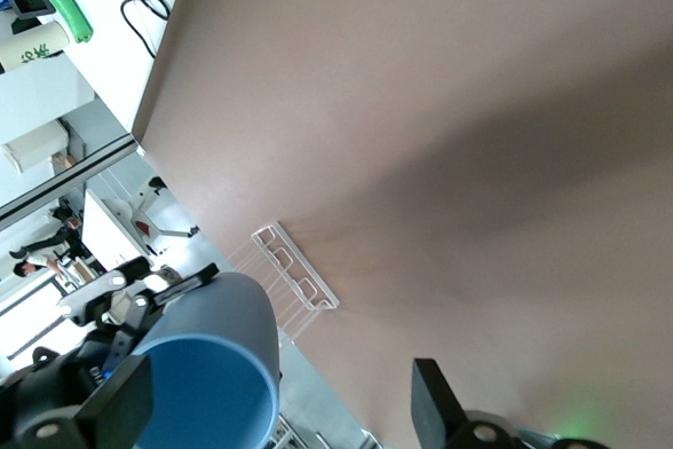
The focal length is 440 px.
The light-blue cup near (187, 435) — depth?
25.8 centimeters
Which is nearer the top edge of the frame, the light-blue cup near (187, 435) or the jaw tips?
the jaw tips
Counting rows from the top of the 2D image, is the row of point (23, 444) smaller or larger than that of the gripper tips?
larger
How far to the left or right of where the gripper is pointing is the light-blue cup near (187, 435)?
6.4 centimeters to the left
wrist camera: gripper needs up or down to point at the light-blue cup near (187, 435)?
down
